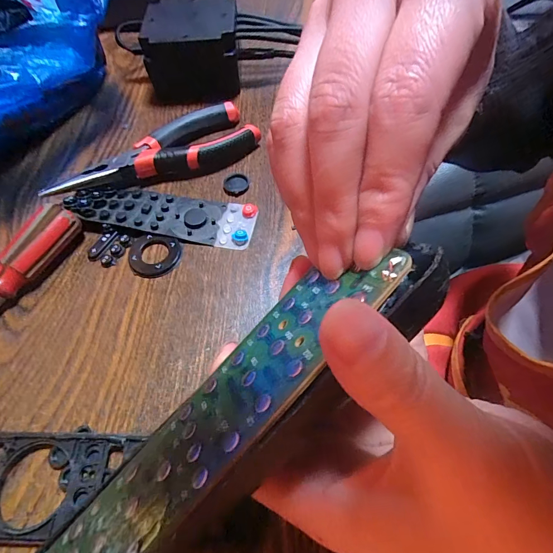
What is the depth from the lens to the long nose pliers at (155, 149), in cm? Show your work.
Opposite edges: (38, 195), (239, 115)
Real size parallel to the image plane: about 16.1 cm
Size in pixels = sqrt((239 - 38)^2 + (195 - 115)^2) = 216 px
Focal length: about 360 px
Distance = focal length * real size / size in pixels = 360 * 16.1 / 216 = 26.8 cm
